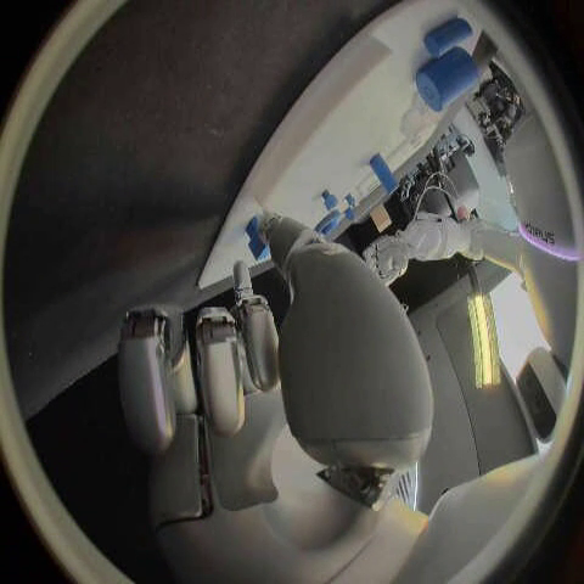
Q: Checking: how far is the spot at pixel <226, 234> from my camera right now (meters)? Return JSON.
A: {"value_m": 0.127}
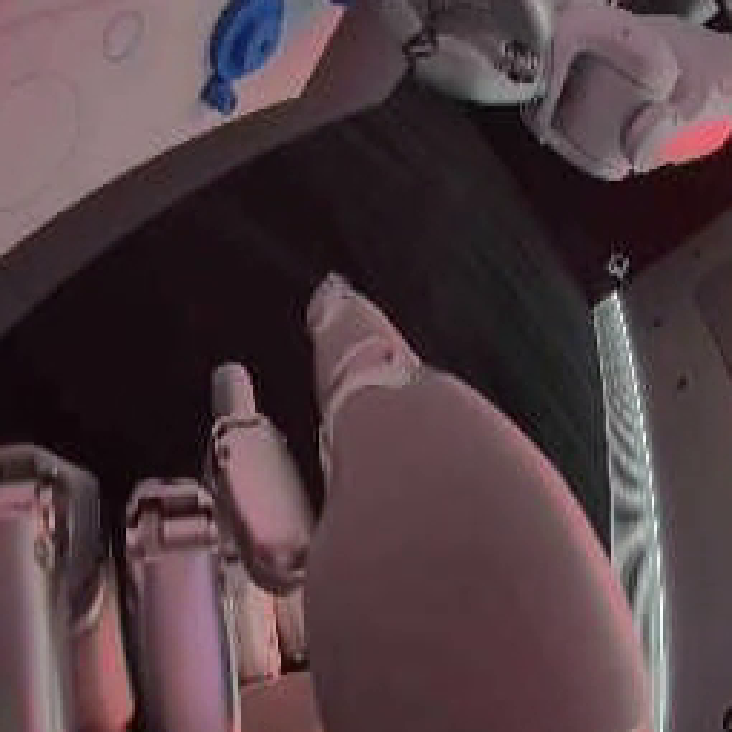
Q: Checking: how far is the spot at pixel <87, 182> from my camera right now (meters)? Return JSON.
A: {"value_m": 0.194}
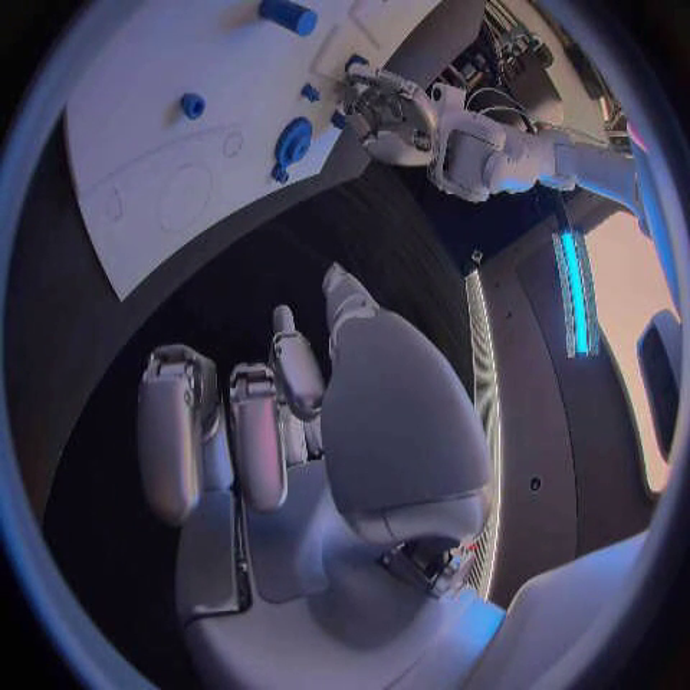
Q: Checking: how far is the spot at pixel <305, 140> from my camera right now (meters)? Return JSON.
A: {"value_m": 0.198}
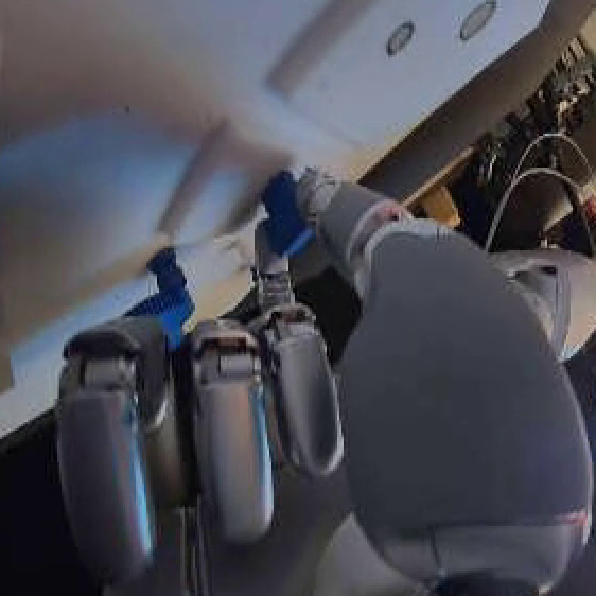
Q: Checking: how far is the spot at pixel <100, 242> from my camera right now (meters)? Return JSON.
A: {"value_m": 0.089}
